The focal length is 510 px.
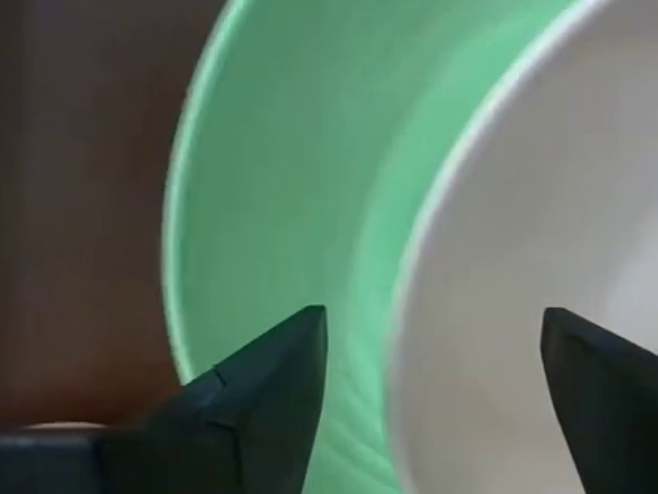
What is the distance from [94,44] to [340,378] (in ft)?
0.375

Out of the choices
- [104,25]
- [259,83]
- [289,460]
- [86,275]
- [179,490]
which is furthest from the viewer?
[86,275]

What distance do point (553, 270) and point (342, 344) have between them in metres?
0.073

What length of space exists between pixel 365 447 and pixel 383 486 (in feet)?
0.049

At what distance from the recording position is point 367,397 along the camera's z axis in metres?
0.168

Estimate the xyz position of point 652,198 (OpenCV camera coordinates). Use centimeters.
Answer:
(10.8, -1.6, 15.7)

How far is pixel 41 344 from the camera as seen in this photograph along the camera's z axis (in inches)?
6.32

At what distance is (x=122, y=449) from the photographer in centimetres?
4.3

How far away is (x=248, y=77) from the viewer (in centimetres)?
11.1

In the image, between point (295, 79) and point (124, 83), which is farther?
point (124, 83)

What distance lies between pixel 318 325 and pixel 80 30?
99 millimetres

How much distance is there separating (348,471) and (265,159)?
100 mm

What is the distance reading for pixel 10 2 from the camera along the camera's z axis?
132 mm

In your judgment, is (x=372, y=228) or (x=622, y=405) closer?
(x=622, y=405)

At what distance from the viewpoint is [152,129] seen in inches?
5.66

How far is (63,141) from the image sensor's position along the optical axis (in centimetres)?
14.3

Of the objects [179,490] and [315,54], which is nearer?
[179,490]

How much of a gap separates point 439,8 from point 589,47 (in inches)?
1.65

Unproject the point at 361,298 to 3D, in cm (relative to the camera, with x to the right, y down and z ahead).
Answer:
(1.0, 1.6, 15.8)

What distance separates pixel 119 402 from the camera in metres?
0.169

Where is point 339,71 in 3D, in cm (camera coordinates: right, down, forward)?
(0.3, -4.3, 12.6)

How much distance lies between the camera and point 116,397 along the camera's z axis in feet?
0.553

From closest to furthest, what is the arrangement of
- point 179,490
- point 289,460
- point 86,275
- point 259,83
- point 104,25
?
point 179,490 < point 289,460 < point 259,83 < point 104,25 < point 86,275
